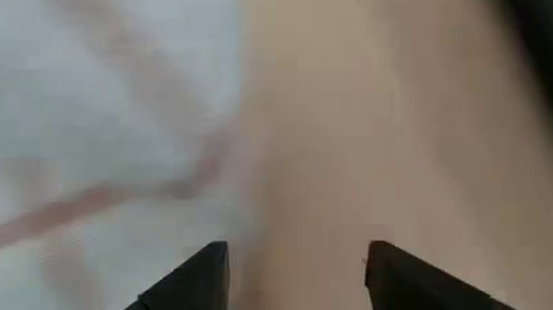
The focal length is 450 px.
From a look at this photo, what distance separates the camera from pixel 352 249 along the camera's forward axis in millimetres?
131

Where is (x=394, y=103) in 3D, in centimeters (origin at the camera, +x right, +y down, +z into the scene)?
(3.5, -1.5, 13.7)

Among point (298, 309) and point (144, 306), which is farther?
point (298, 309)

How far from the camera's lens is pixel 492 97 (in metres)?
0.141

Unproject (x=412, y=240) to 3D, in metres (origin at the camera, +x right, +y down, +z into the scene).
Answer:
(0.040, 0.025, 0.133)

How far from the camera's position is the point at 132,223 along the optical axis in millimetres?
123

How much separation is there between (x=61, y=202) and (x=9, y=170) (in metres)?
0.017

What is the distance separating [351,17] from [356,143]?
1.49 inches

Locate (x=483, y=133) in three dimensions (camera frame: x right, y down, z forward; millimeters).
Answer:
(63, -6, 139)

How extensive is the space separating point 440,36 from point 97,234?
11.7 cm

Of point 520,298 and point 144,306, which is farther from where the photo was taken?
point 520,298

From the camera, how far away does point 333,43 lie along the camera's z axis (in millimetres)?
136

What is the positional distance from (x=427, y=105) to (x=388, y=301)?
0.069 metres

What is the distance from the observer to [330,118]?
134mm

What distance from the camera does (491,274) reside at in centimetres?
13.5

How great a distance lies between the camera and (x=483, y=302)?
0.072 meters

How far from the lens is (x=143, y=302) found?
0.070 meters

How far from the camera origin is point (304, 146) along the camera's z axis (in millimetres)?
132

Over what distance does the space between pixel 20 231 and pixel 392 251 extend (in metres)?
0.099

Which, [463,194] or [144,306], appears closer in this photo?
[144,306]

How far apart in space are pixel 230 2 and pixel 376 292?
9.0 centimetres
